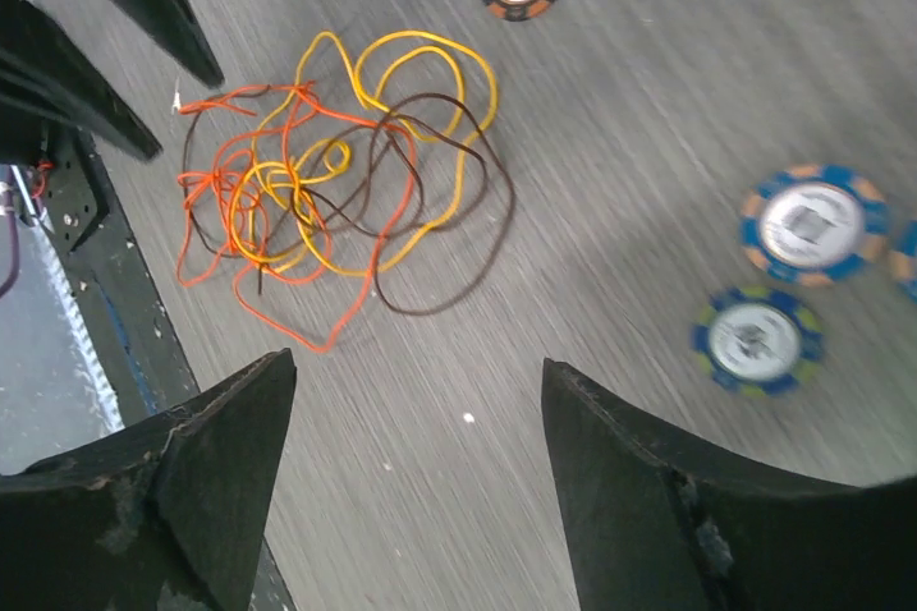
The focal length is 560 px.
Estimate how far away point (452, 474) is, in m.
0.279
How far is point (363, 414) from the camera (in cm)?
30.6
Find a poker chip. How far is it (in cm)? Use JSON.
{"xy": [816, 215], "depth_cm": 18.2}
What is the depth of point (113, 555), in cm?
6.4
